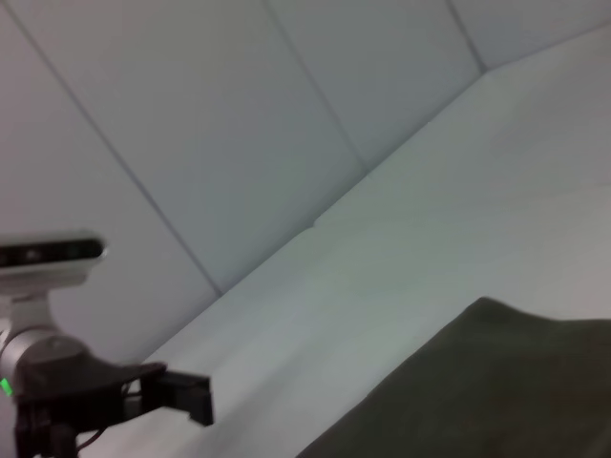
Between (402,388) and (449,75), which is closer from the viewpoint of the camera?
(402,388)

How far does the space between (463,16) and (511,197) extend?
71.5 centimetres

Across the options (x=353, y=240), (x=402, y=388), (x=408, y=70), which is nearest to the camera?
(x=402, y=388)

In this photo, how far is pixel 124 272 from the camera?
0.914m

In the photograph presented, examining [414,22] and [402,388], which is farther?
[414,22]

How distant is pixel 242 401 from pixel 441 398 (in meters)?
0.305

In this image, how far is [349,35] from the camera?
112.7 centimetres

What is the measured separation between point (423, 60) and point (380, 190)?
1.265ft

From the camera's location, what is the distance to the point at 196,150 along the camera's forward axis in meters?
0.976

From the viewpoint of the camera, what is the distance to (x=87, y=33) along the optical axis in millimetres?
899

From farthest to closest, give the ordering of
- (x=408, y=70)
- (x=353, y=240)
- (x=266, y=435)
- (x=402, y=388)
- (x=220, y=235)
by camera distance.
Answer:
(x=408, y=70) > (x=220, y=235) > (x=353, y=240) > (x=266, y=435) > (x=402, y=388)

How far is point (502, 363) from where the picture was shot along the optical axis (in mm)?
319

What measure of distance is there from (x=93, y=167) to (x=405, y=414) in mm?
724

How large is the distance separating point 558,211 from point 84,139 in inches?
26.93

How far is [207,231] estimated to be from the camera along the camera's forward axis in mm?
979

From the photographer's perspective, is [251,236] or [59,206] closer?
[59,206]

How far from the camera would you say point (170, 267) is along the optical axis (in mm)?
948

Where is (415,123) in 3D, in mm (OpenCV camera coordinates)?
(215, -223, 1194)

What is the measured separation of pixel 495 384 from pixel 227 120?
2.591 ft

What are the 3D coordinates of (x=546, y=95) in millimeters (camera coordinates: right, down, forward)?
(360, -208, 895)

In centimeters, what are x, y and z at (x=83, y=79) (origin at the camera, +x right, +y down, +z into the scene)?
(-34.9, -23.4, 89.6)

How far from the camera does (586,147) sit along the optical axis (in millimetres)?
647

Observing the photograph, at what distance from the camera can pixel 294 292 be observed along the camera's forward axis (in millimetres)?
775
